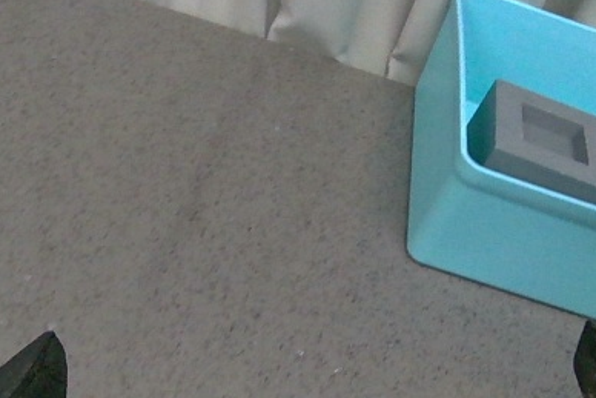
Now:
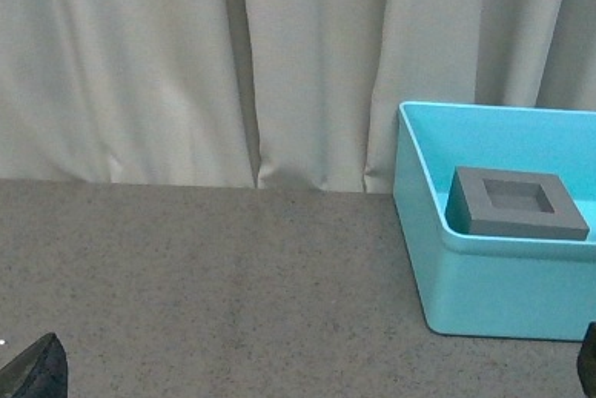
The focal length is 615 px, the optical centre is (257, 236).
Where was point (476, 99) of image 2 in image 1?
[548, 1]
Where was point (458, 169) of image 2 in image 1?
[498, 83]
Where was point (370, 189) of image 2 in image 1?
[392, 75]
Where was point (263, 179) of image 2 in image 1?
[276, 30]
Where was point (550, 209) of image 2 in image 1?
[584, 160]
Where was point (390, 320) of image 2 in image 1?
[368, 232]
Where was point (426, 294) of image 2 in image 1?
[415, 214]
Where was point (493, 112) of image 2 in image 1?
[560, 25]
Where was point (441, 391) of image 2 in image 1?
[398, 325]
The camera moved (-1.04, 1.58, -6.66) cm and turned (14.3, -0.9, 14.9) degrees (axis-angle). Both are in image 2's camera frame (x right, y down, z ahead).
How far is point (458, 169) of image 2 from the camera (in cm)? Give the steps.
Match in image 1: (498, 83)
Lens distortion: small
Corrected for the turn = (498, 83) rotated by (-14.3, 0.9, -14.9) degrees = (473, 182)
Shift in x = 473 − 458 = 15 px
Pixels from centre = 473 − 257 = 216 px
Depth = (focal length × move right − pixels from centre × move ahead) / shift = (615 × (-1.04) − 216 × (-6.66)) / 15 = (-639.6 − (-1438.56)) / 15 = 798.96 / 15 = 53.3 cm
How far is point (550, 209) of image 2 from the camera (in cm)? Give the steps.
Match in image 1: (584, 160)
Lens distortion: small
Corrected for the turn = (584, 160) rotated by (-14.3, 0.9, -14.9) degrees = (580, 230)
Shift in x = 580 − 550 = 30 px
Pixels from centre = 580 − 257 = 323 px
Depth = (focal length × move right − pixels from centre × move ahead) / shift = (615 × (-1.04) − 323 × (-6.66)) / 30 = (-639.6 − (-2151.18)) / 30 = 1511.58 / 30 = 50.4 cm
